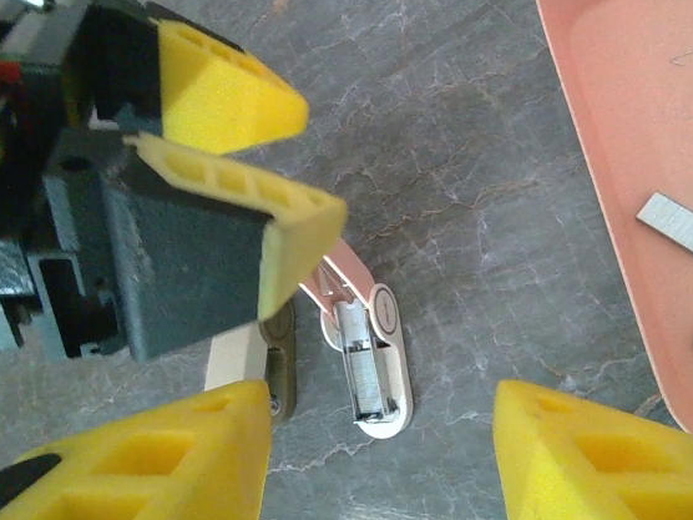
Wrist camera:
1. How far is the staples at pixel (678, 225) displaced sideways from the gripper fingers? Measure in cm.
10.8 right
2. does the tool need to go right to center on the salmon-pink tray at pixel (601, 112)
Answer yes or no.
yes
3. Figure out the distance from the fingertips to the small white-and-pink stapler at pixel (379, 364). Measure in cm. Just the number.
12.1
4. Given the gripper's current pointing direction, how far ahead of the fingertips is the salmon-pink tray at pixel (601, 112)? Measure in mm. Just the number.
130
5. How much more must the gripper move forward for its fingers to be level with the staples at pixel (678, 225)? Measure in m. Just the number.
0.090
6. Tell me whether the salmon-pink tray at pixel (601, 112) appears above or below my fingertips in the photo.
above
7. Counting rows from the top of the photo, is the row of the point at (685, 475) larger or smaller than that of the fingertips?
larger
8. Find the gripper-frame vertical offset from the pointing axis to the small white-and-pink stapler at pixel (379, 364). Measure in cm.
7.6 down
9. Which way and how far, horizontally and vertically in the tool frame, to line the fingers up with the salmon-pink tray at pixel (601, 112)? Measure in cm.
9.0 right / 2.5 up
